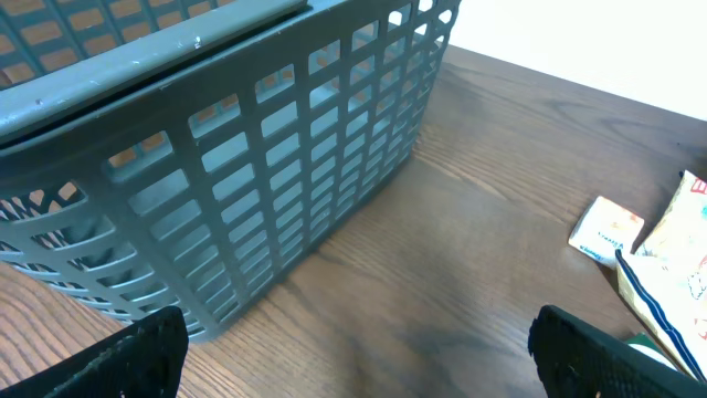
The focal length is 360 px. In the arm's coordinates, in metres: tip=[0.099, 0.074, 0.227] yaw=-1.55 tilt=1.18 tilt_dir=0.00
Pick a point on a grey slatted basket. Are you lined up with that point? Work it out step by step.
Grey slatted basket: pixel (244, 166)
Where the gripper would land if lowered straight down: below the image
Gap right in the image ≈ -0.062 m
Gap up in the image ≈ 0.112 m
Image right, in the arm's axes = (cos(yaw), sin(yaw)) = (cos(-1.55), sin(-1.55)) = (0.021, -1.000)
Image up, in the arm's axes = (-sin(yaw), cos(yaw)) = (1.000, 0.021)
Move = gap right × image right + gap up × image up = -0.062 × (0.021, -1.000) + 0.112 × (1.000, 0.021) = (0.111, 0.064) m
Target = tip + move = (0.099, 0.074) + (0.111, 0.064) = (0.210, 0.138) m
Distance to move = √(0.111² + 0.064²) = 0.128 m
Lined up (within 0.02 m)? 0.128 ≥ 0.02, so no
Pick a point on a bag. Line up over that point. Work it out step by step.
Bag: pixel (674, 265)
Where the gripper would land if lowered straight down: below the image
Gap right in the image ≈ 0.340 m
Gap up in the image ≈ 0.156 m
Image right, in the arm's axes = (cos(yaw), sin(yaw)) = (cos(-1.55), sin(-1.55)) = (0.021, -1.000)
Image up, in the arm's axes = (-sin(yaw), cos(yaw)) = (1.000, 0.021)
Move = gap right × image right + gap up × image up = 0.340 × (0.021, -1.000) + 0.156 × (1.000, 0.021) = (0.163, -0.337) m
Target = tip + move = (0.099, 0.074) + (0.163, -0.337) = (0.262, -0.263) m
Distance to move = √(0.163² + (-0.337)²) = 0.374 m
Lined up before the move (within 0.02 m)? 0.374 ≥ 0.02, so no
